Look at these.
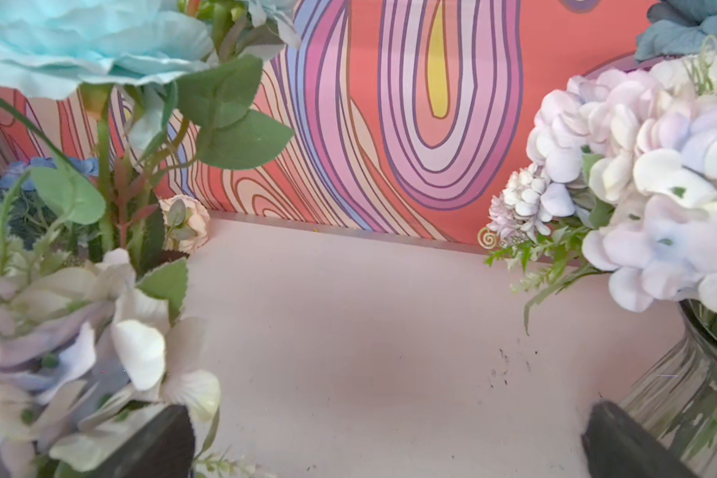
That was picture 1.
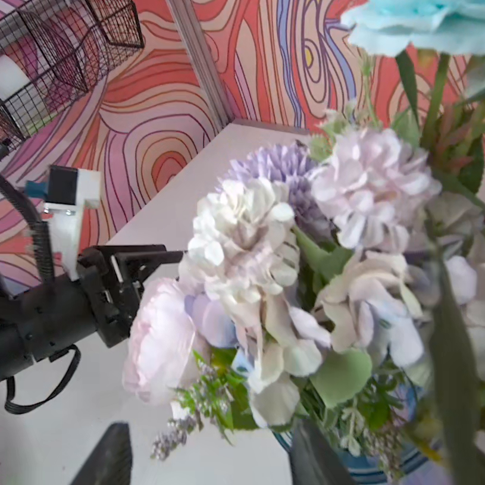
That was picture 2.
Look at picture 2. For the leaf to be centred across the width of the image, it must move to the left.
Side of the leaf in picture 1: left.
